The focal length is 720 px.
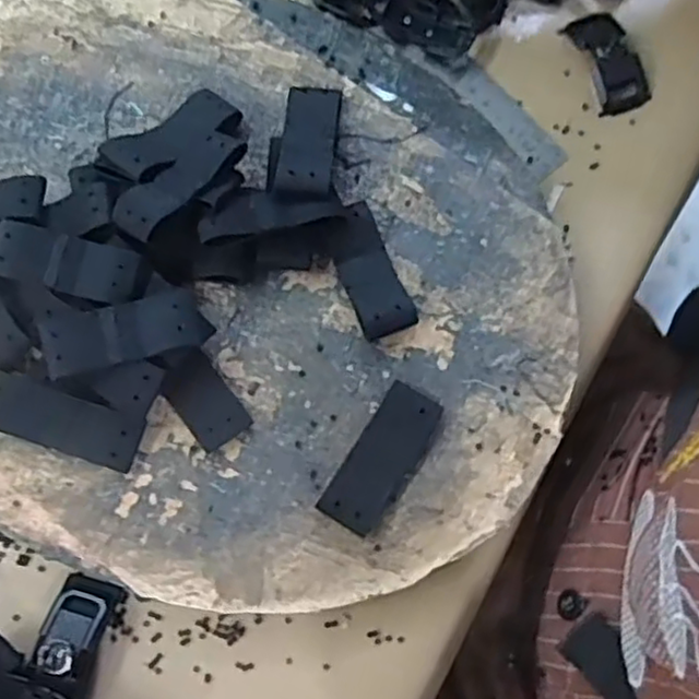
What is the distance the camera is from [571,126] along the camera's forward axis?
0.39 meters

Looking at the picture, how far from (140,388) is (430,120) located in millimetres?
192

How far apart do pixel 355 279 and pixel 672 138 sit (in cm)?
18.4

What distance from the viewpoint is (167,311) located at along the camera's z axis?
305mm

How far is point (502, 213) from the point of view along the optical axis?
354 mm

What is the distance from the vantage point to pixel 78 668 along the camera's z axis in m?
0.28

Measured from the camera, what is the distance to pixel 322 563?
0.30m

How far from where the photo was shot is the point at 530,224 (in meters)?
0.35

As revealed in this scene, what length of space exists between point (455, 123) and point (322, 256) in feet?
0.32

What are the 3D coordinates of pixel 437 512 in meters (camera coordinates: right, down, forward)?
(0.038, 0.072, 0.306)

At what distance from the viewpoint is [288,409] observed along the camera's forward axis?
0.32 meters

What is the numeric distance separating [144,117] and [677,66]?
27.4 cm

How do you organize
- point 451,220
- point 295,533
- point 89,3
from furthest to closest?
1. point 89,3
2. point 451,220
3. point 295,533

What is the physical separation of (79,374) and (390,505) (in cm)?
14.3

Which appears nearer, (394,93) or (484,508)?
(484,508)

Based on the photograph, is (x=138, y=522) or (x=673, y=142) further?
(x=673, y=142)

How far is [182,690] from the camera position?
293 mm

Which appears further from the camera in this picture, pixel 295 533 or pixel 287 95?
pixel 287 95

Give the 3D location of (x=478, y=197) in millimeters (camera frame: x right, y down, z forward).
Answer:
(61, -70, 356)

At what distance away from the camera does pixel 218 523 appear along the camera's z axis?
304 mm

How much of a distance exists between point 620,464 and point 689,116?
18.3cm

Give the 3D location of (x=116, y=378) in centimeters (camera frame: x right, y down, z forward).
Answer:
(-9.9, 1.4, 30.6)

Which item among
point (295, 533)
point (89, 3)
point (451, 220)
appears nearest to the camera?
point (295, 533)
